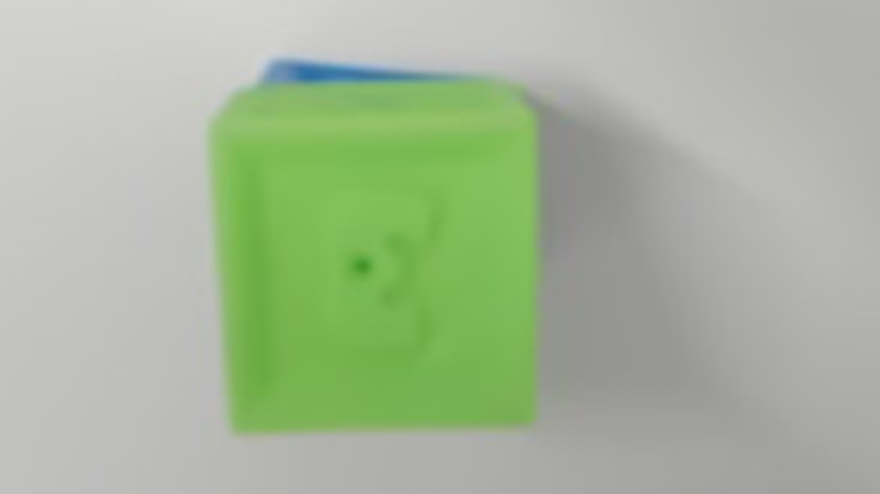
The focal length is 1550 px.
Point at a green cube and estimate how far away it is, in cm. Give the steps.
Pixel: (375, 204)
Edge pixels: (221, 258), (537, 250)
Apparent size = √((537 − 221)² + (258 − 250)²) = 316 px
Actual size ≈ 5.3 cm
Distance = focal length × actual size ÷ apparent size = 1550 × 5.3 ÷ 316 = 26.0 cm
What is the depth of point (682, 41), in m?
0.351
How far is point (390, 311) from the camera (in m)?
0.265
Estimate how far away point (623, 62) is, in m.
0.352
